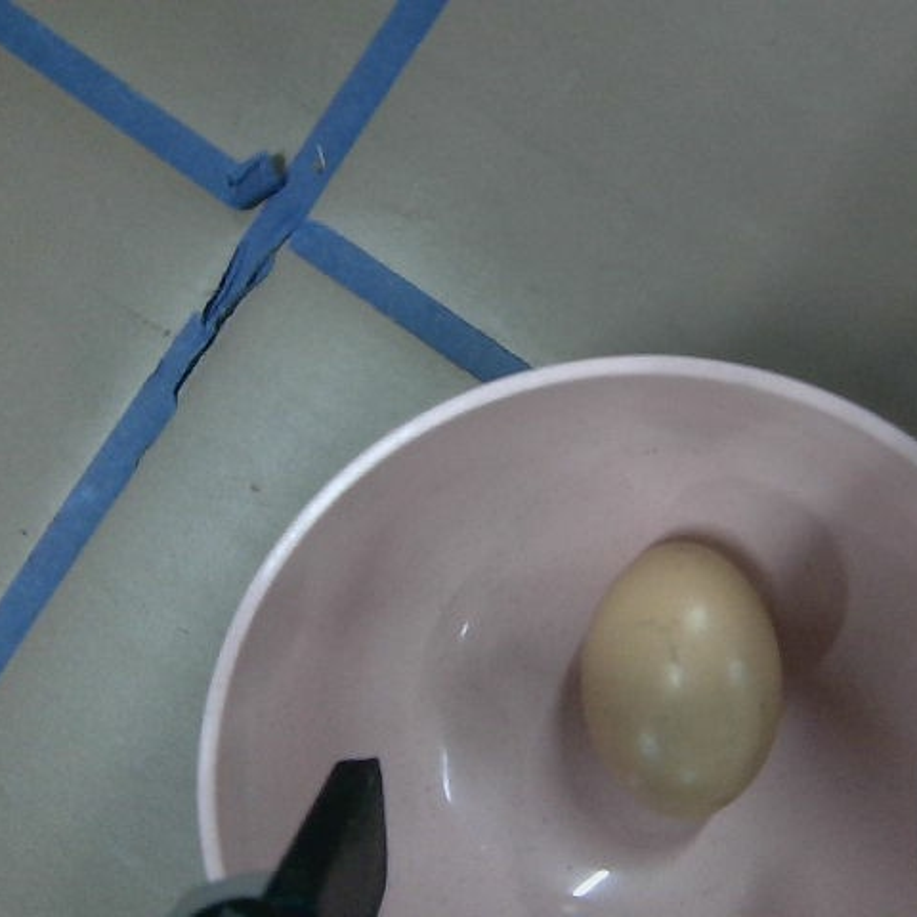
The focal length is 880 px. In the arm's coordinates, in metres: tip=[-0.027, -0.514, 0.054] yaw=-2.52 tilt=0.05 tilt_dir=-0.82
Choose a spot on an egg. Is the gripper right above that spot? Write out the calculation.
Egg: at (681, 673)
Spot straight below the gripper: (640, 742)
Gap right in the image ≈ 0.008 m
Gap up in the image ≈ 0.015 m
Image right, in the arm's axes = (cos(yaw), sin(yaw)) = (cos(-2.52), sin(-2.52)) = (-0.813, -0.582)
Image up, in the arm's axes = (-sin(yaw), cos(yaw)) = (0.582, -0.813)
Move = gap right × image right + gap up × image up = 0.008 × (-0.813, -0.582) + 0.015 × (0.582, -0.813) = (0.002, -0.017) m
New position = tip + move = (-0.027, -0.514) + (0.002, -0.017) = (-0.025, -0.531) m
Distance to move = √(0.002² + (-0.017)²) = 0.017 m
Lined up (within 0.02 m)? 0.017 < 0.02, so yes
